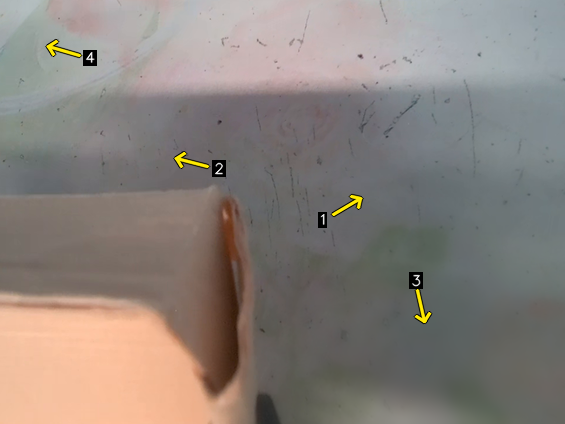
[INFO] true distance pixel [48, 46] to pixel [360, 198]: 328 mm
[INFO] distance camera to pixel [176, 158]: 260 mm
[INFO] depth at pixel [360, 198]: 215 mm
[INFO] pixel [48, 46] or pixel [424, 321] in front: pixel [424, 321]
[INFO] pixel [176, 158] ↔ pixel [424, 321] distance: 172 mm
